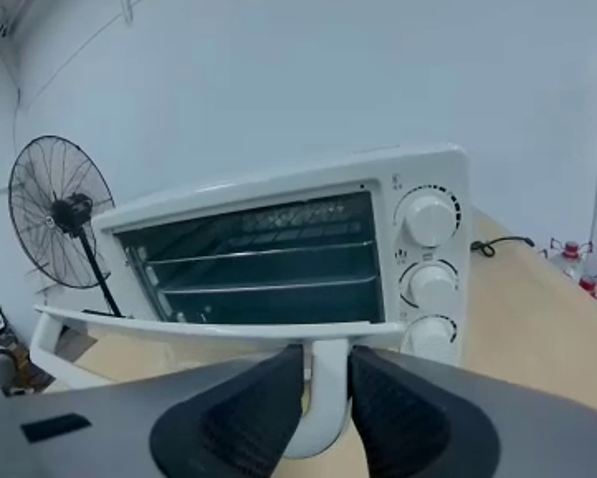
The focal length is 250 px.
Question: The open oven at (291, 247): less than 10cm from camera?
Answer: Nope

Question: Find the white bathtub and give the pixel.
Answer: No white bathtub visible

